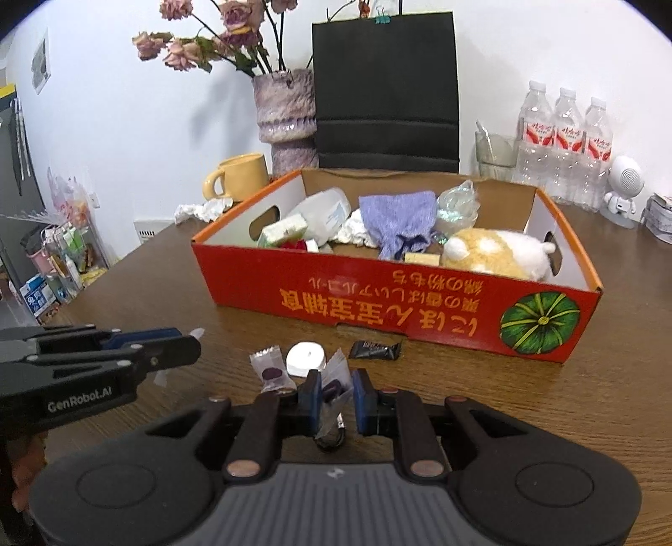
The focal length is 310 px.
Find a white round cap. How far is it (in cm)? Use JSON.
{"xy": [306, 355], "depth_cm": 22.4}
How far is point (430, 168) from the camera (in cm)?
48.0
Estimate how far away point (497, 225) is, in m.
0.36
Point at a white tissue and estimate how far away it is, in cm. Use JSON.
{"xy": [211, 209], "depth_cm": 51.1}
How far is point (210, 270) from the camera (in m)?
0.27
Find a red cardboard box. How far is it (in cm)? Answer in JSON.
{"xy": [540, 321], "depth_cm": 18.1}
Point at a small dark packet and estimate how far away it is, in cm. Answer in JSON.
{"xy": [362, 349], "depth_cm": 22.9}
